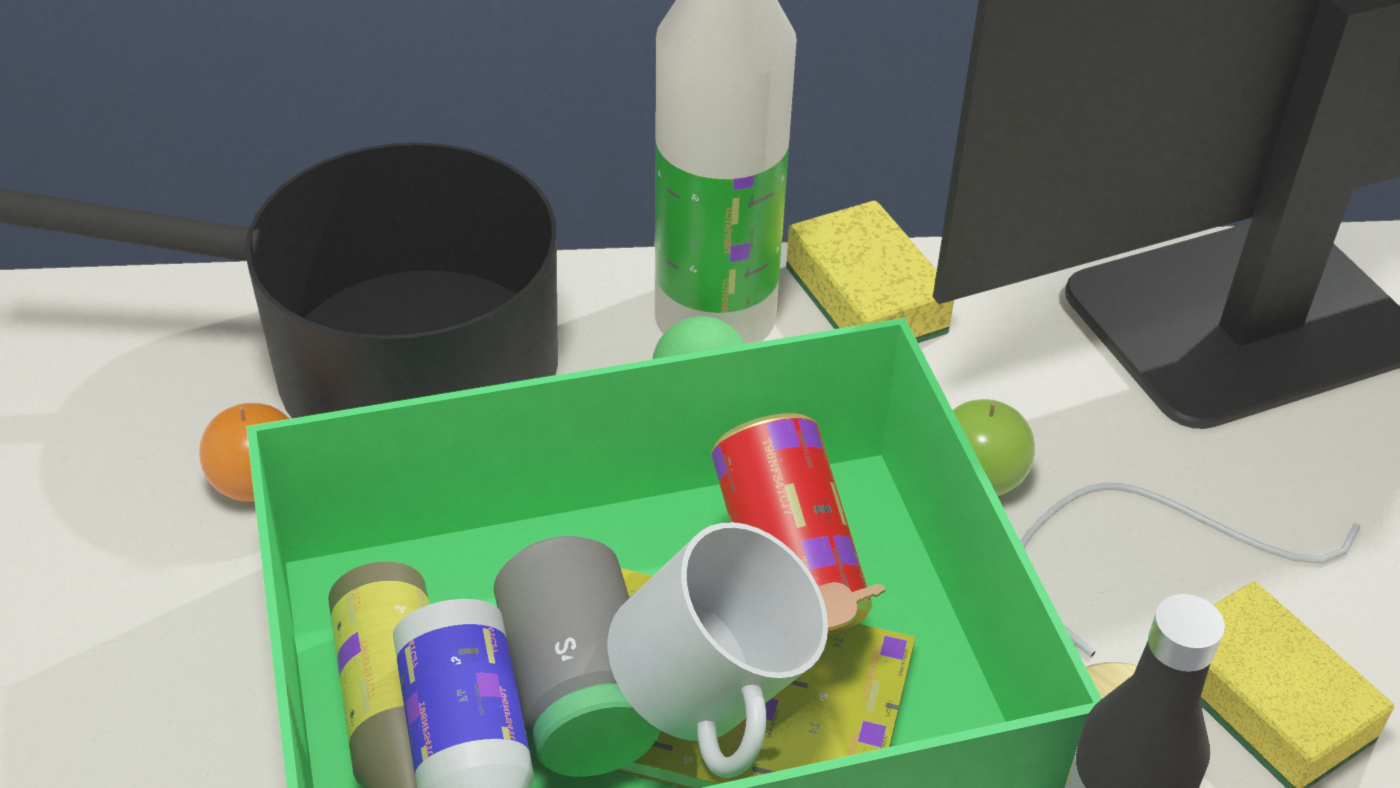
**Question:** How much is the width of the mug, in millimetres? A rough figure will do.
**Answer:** 117 millimetres

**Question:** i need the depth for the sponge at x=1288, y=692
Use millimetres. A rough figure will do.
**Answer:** 980 millimetres

